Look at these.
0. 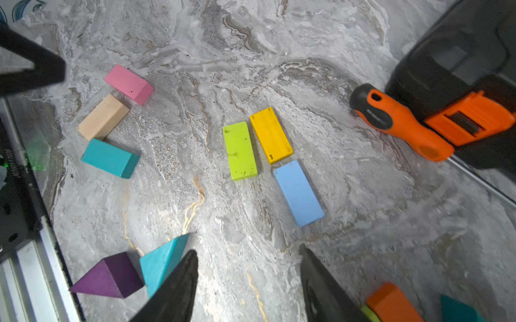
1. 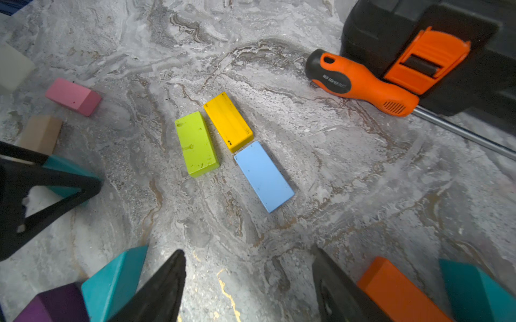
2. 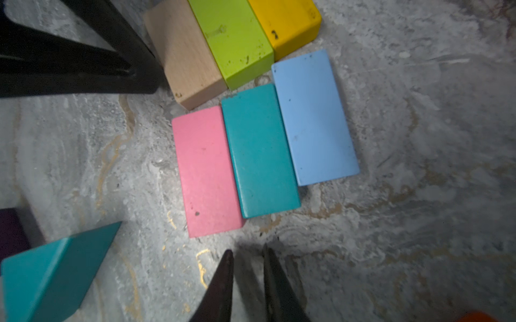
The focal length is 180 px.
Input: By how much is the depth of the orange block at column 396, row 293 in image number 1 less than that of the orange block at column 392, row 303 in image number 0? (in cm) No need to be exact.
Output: 3 cm
